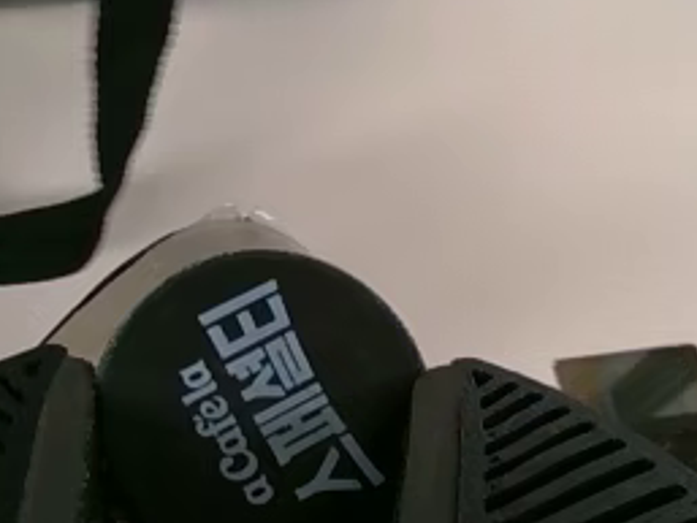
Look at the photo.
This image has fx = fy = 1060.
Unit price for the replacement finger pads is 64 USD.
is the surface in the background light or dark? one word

Light

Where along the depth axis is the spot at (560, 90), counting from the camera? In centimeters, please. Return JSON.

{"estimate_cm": 45.9}

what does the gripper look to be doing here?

It seems to be grasping a round, dark-topped item with white lettering.

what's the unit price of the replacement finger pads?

64 USD

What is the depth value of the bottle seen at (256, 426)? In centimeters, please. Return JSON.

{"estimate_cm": 11.8}

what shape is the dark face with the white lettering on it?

It's round, like a disc.

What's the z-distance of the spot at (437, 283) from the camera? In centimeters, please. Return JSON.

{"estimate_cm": 40.4}

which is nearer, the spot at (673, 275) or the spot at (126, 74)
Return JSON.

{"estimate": "spot at (126, 74)"}

